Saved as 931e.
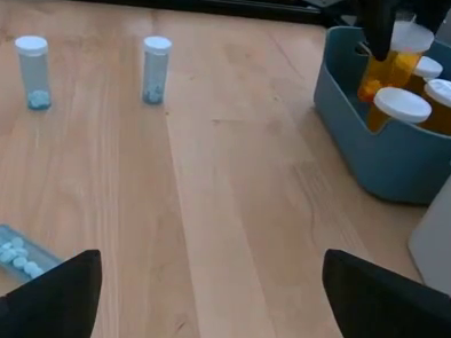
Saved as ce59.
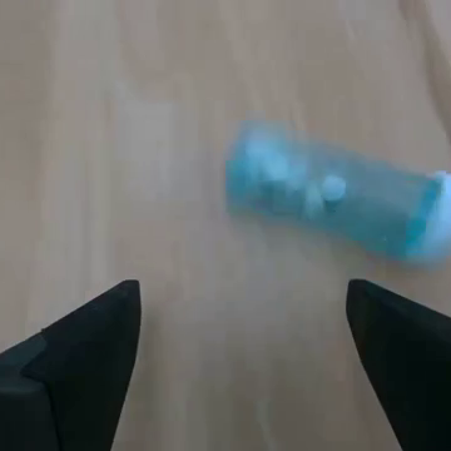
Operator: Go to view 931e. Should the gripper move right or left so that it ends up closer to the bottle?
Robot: left
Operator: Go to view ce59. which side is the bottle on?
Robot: right
